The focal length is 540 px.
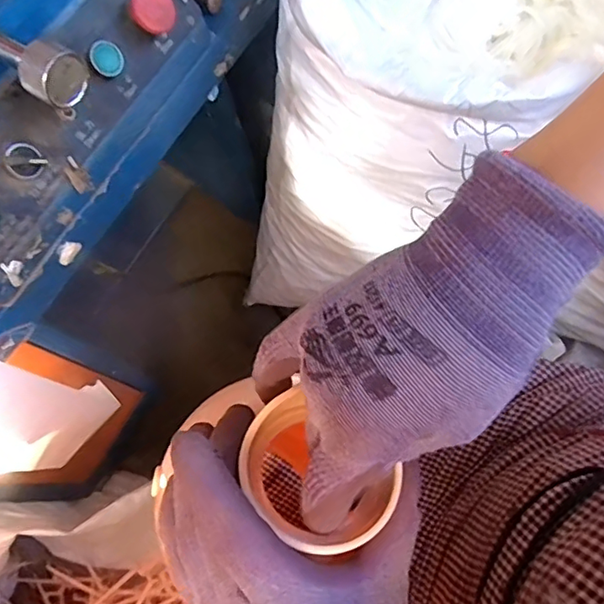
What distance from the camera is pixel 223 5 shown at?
595mm

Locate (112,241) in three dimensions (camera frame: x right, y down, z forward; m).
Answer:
(-0.313, -0.097, 0.944)

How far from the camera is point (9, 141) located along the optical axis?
0.465 meters

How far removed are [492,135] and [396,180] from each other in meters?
0.113

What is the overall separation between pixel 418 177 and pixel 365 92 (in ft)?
0.361

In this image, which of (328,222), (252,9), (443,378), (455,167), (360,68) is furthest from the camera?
(328,222)

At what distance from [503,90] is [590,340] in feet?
1.240

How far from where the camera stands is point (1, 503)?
0.682 metres

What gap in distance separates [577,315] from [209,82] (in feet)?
1.707

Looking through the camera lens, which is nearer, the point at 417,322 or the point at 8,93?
the point at 417,322

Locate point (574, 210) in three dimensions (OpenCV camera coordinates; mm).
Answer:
(84, -28, 163)

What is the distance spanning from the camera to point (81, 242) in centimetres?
54.5

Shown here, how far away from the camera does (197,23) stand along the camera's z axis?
54.4 centimetres

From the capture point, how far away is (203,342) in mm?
1023

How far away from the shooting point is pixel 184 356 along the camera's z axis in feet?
3.310

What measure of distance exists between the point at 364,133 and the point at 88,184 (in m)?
0.265

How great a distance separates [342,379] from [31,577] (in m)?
0.820

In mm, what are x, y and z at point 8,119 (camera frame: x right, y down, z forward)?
(-231, -143, 462)

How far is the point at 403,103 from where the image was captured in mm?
493

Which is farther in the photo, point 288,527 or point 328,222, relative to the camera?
point 328,222

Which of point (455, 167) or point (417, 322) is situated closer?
point (417, 322)

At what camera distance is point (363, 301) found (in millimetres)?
195

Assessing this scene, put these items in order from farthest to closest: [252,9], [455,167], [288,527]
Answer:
[252,9]
[455,167]
[288,527]
